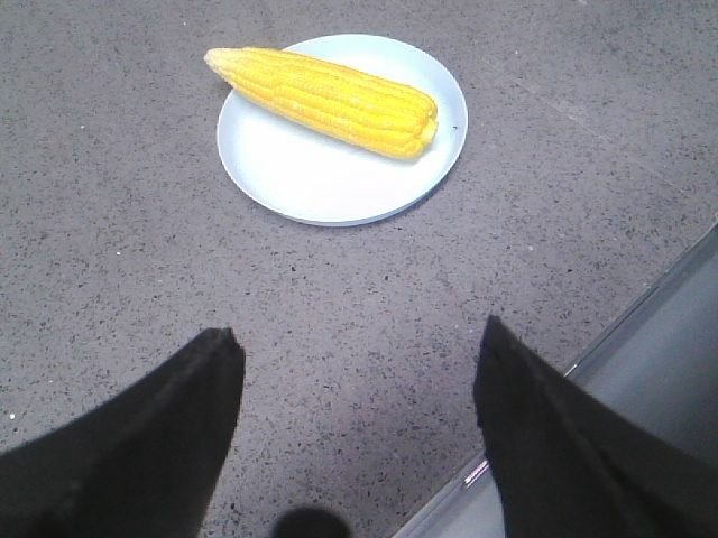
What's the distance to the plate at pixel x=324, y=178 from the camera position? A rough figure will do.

39cm

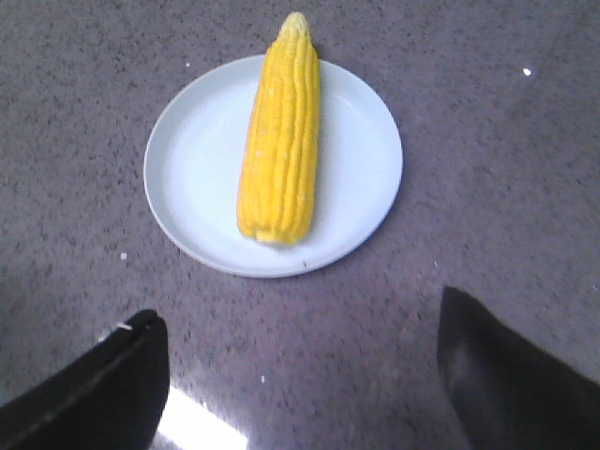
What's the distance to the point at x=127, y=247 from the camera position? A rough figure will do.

33cm

